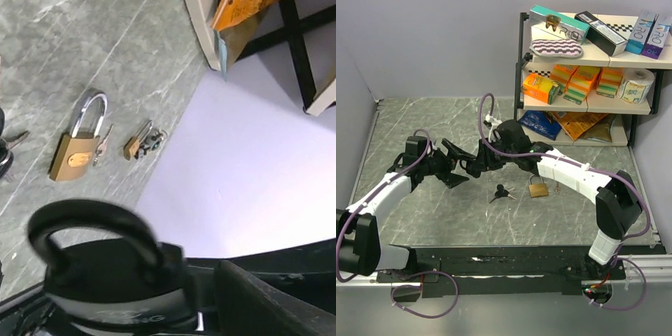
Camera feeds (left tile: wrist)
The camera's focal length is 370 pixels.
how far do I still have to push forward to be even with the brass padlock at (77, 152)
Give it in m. About 0.224 metres.
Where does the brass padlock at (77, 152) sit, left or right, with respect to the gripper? Left.
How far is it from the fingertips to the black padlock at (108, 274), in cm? About 1.7 centimetres.
